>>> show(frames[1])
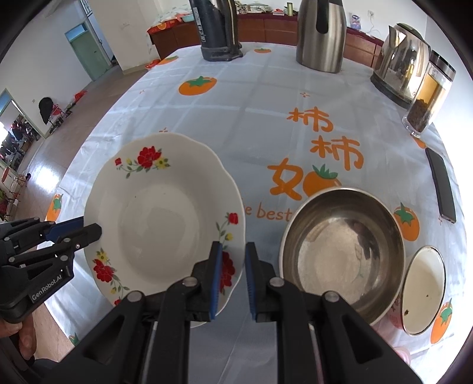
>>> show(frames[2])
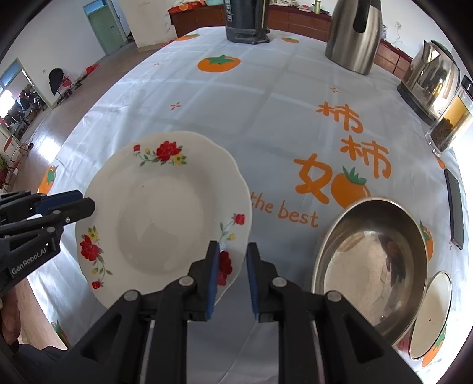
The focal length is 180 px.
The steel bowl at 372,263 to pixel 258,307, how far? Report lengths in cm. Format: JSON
{"result_cm": 14.3}
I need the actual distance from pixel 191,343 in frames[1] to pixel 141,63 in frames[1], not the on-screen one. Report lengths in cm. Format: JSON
{"result_cm": 405.8}
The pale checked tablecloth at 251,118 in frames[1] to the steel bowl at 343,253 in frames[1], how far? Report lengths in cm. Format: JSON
{"result_cm": 23.8}
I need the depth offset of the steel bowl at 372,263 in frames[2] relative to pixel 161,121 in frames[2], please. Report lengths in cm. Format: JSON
{"result_cm": -10.6}
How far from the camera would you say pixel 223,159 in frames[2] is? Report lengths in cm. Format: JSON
{"result_cm": 14.7}
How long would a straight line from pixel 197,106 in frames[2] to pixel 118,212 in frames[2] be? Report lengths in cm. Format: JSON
{"result_cm": 18.5}
